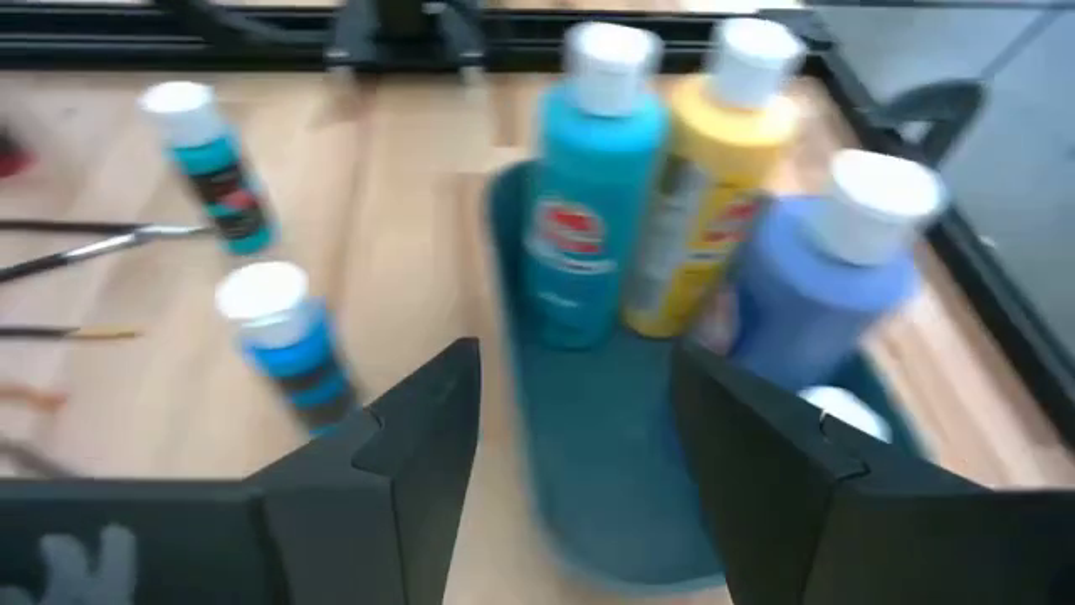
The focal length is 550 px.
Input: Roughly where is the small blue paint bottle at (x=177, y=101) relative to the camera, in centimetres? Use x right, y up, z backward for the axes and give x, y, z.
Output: (-17.3, 9.9, -26.2)
